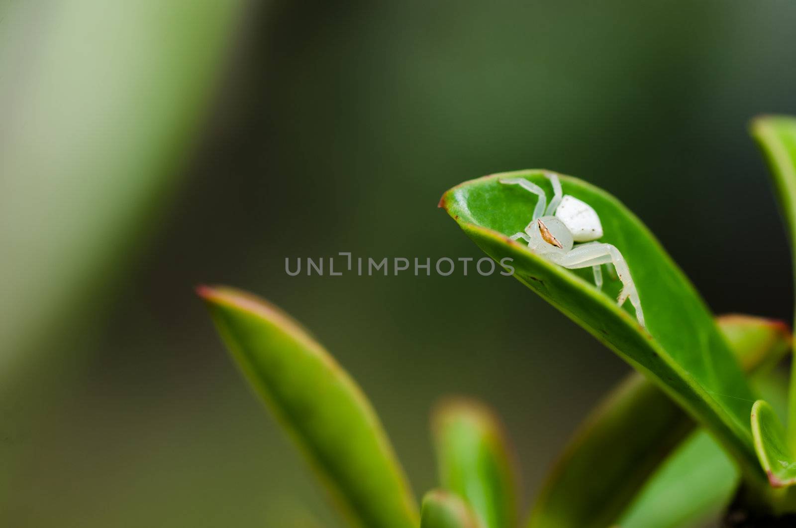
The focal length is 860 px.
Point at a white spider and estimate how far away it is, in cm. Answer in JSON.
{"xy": [568, 231], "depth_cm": 7.7}
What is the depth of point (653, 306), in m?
0.071
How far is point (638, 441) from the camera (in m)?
0.079
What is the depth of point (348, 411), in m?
0.077
